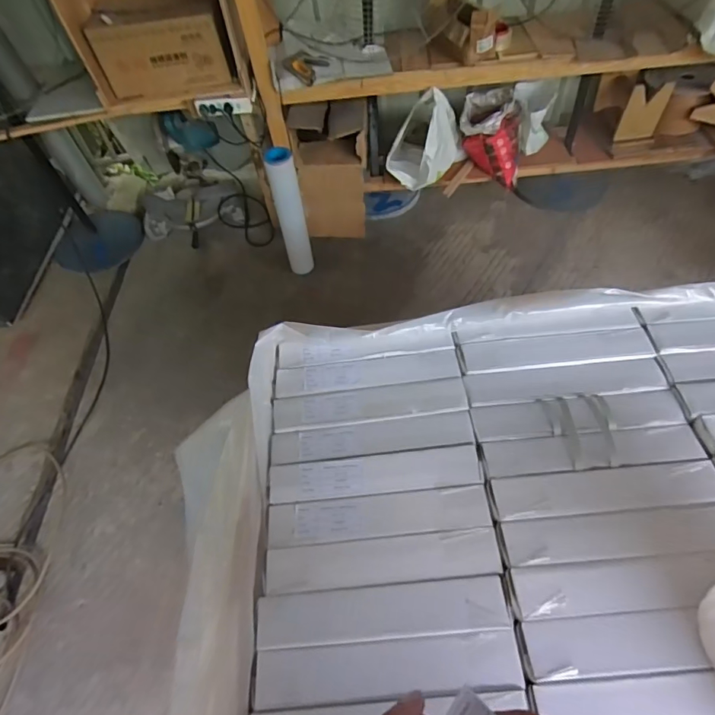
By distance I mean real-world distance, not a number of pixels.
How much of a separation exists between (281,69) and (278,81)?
0.064m

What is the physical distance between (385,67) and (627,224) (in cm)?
128.8

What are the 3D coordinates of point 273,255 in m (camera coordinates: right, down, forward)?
(-0.378, -0.460, 2.062)

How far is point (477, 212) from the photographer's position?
218.8 centimetres

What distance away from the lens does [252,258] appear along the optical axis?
2031 mm

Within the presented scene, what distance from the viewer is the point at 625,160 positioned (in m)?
2.115

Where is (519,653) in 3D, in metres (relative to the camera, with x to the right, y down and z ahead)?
(0.190, 0.347, 0.537)

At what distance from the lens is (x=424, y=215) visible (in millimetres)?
2122

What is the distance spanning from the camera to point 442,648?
1.779 ft

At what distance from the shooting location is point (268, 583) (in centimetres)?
60.6

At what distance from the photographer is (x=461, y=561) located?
60.2cm

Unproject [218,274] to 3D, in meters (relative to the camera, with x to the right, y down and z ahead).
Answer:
(-0.686, -0.408, 2.264)

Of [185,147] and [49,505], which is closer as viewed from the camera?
[49,505]

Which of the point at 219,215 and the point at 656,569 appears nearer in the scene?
the point at 656,569

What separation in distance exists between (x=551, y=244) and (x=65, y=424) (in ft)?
7.132

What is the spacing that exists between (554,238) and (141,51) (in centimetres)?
181.0

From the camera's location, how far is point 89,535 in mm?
1450

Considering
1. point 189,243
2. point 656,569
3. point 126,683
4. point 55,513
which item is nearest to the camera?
point 656,569

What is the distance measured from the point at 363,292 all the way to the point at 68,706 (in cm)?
165.8

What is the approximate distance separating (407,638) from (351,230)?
1737 mm

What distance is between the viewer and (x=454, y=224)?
7.020ft

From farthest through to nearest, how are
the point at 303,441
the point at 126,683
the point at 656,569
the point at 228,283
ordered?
the point at 228,283 → the point at 126,683 → the point at 303,441 → the point at 656,569

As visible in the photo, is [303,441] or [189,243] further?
[189,243]
